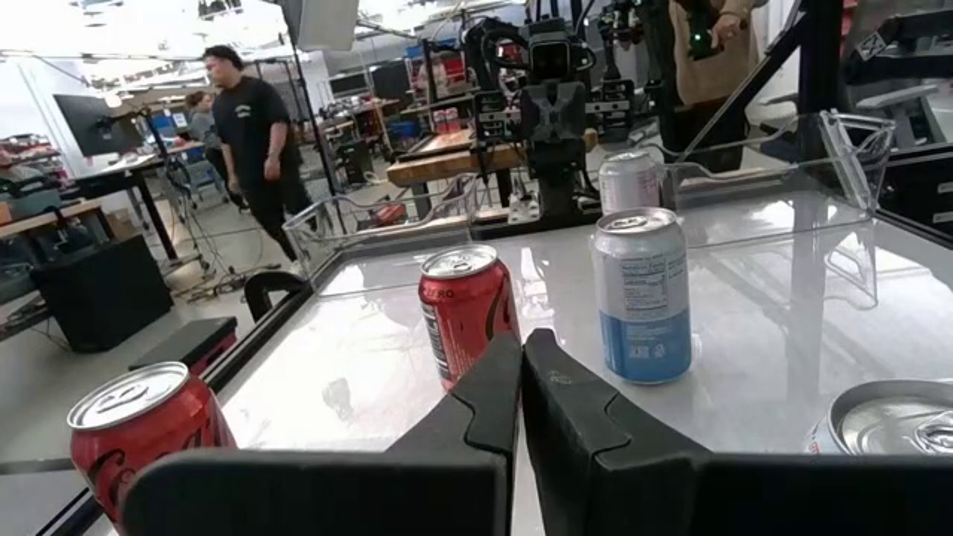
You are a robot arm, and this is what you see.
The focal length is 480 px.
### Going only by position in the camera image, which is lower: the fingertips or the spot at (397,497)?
the spot at (397,497)

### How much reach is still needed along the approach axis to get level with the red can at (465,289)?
about 19.8 cm

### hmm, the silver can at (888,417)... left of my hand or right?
right

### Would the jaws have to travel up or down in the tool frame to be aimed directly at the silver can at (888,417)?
down

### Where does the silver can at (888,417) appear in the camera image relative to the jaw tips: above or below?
below

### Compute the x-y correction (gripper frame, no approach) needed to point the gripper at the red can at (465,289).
left 2.1 cm, down 6.4 cm

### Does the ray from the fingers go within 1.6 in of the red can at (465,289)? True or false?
false

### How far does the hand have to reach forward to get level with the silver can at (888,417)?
about 2.2 cm

